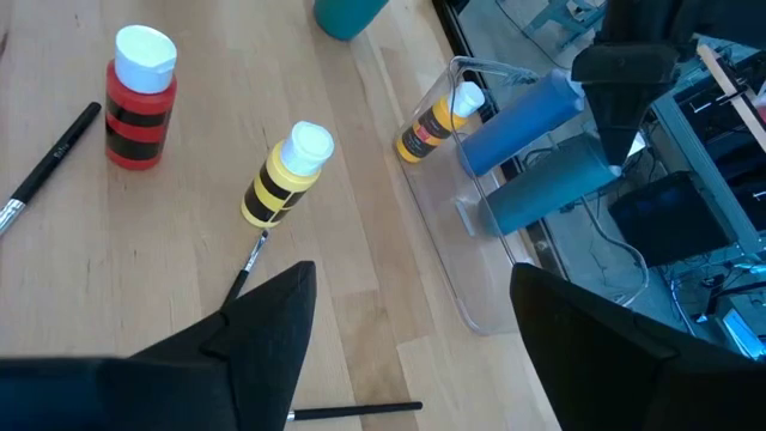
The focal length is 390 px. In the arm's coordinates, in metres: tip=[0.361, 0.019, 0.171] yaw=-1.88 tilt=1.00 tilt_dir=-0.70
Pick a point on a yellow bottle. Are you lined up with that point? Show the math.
Yellow bottle: at (285, 174)
Spot straight below the gripper: (249, 368)
Offset right in the image ≈ -0.015 m (as if seen from straight overhead; perspective puts the point's pixel right of the landing spot)
Offset up in the image ≈ 0.101 m
Image right, in the arm's axes = (cos(yaw), sin(yaw)) = (cos(-1.88), sin(-1.88)) = (-0.304, -0.953)
Image up, in the arm's axes = (-sin(yaw), cos(yaw)) = (0.953, -0.304)
Move = offset right × image right + offset up × image up = -0.015 × (-0.304, -0.953) + 0.101 × (0.953, -0.304) = (0.101, -0.016) m
Goal = tip + move = (0.361, 0.019) + (0.101, -0.016) = (0.462, 0.003) m
Distance to move = √(0.101² + (-0.016)²) = 0.102 m
Lined up (within 0.02 m)? 0.102 ≥ 0.02, so no
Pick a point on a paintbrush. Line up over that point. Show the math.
Paintbrush: at (247, 266)
Spot straight below the gripper: (249, 368)
Offset right in the image ≈ -0.015 m
Offset up in the image ≈ 0.066 m
Image right, in the arm's axes = (cos(yaw), sin(yaw)) = (cos(-1.88), sin(-1.88)) = (-0.304, -0.953)
Image up, in the arm's axes = (-sin(yaw), cos(yaw)) = (0.953, -0.304)
Move = offset right × image right + offset up × image up = -0.015 × (-0.304, -0.953) + 0.066 × (0.953, -0.304) = (0.067, -0.006) m
Goal = tip + move = (0.361, 0.019) + (0.067, -0.006) = (0.428, 0.013) m
Distance to move = √(0.067² + (-0.006)²) = 0.067 m
Lined up before the move (within 0.02 m)? 0.067 ≥ 0.02, so no
